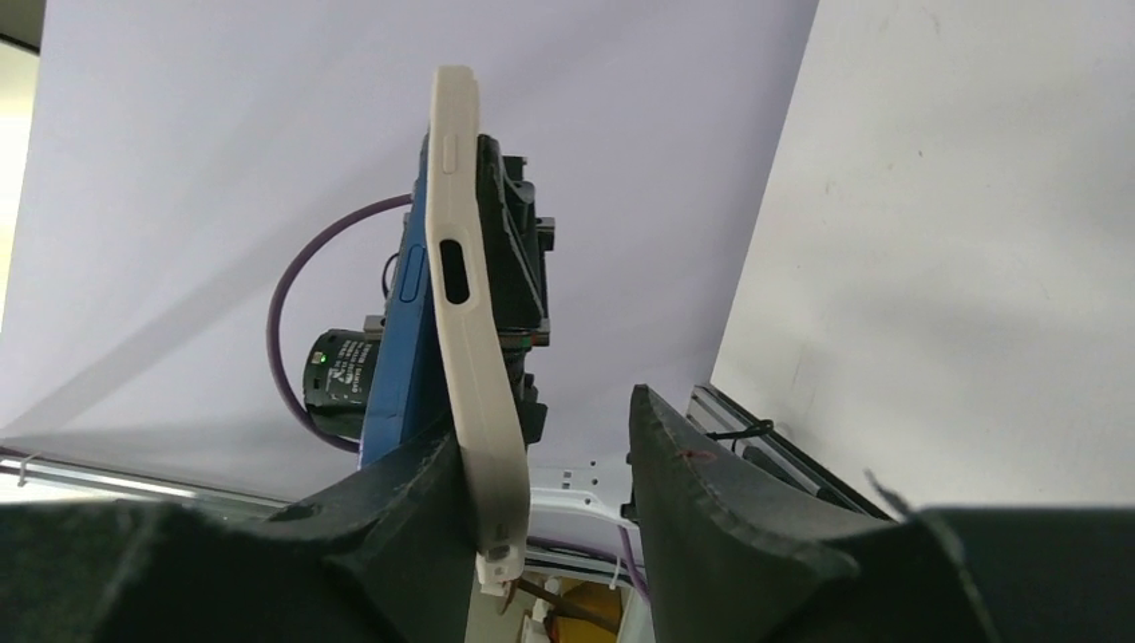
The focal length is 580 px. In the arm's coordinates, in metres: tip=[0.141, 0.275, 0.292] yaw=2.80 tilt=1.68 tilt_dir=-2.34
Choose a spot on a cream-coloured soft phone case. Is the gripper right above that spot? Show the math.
Cream-coloured soft phone case: pixel (469, 308)
Spot straight below the gripper: right of the picture
Offset right in the picture ≈ 0.025 m, ignoring height (the point only appears left of the landing spot because of the viewpoint)
Offset up in the picture ≈ -0.016 m
Picture right, in the arm's axes = (cos(yaw), sin(yaw)) = (cos(2.80), sin(2.80)) = (-0.942, 0.335)
Picture up, in the arm's axes = (-sin(yaw), cos(yaw)) = (-0.335, -0.942)
Move = offset right × picture right + offset up × picture up = 0.025 × (-0.942, 0.335) + (-0.016) × (-0.335, -0.942) = (-0.018, 0.023) m
New position = tip + move = (0.141, 0.275) + (-0.018, 0.023) = (0.123, 0.298) m
Length of the move = √((-0.018)² + 0.023²) = 0.029 m
Lined up (within 0.02 m)? 0.029 ≥ 0.02, so no
